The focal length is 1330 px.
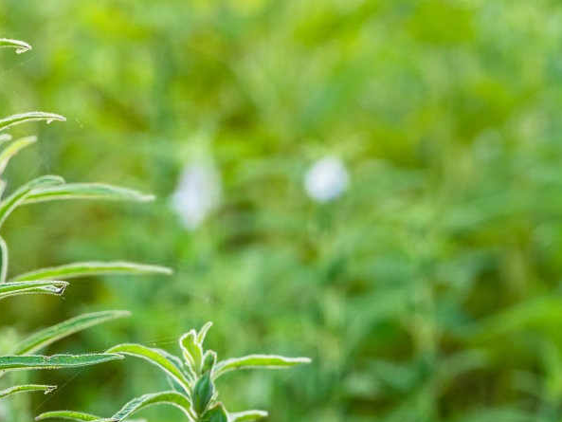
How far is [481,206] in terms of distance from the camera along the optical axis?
310 centimetres

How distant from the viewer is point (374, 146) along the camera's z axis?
13.0 ft

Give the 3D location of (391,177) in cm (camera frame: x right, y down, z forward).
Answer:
(24, -7, 295)

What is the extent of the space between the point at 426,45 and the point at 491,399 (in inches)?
43.4

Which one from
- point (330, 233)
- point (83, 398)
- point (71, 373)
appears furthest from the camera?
point (83, 398)

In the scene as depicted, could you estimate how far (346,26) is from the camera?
3.47m

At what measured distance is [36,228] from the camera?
11.6 ft

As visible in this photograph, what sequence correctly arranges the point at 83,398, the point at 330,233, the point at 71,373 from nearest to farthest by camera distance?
1. the point at 71,373
2. the point at 330,233
3. the point at 83,398

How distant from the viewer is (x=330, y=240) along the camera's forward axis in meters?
2.28

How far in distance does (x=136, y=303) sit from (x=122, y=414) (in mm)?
1647

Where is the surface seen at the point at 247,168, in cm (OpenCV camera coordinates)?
(-7, -9, 274)

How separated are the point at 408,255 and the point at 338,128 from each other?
1.72 meters

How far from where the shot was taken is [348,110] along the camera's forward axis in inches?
170

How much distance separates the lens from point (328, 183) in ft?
7.51

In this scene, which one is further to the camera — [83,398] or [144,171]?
[144,171]

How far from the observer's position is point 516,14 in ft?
14.5

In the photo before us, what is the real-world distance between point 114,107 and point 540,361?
130 cm

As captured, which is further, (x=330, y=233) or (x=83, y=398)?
(x=83, y=398)

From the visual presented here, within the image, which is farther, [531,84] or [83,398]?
[531,84]

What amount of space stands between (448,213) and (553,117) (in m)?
1.00

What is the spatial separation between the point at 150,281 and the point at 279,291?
405mm

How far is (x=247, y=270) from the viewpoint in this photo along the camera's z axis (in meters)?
2.31

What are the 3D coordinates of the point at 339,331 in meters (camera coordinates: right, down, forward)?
(0.10, 0.20, 2.19)
